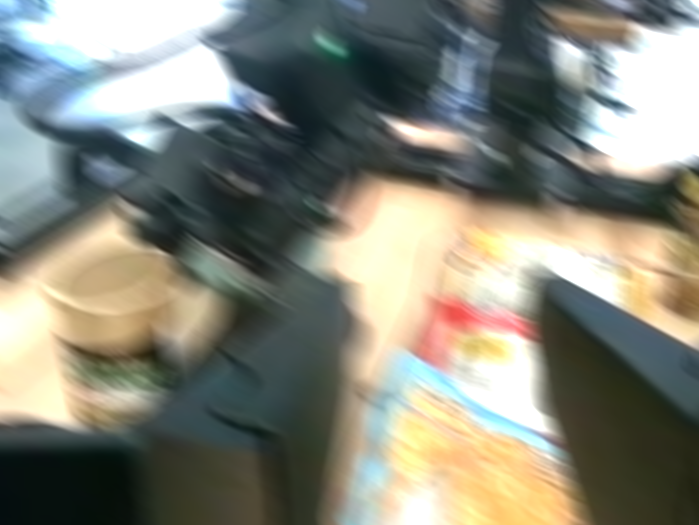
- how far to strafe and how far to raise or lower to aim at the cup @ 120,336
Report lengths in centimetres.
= 12.6 to the left, 9.0 down
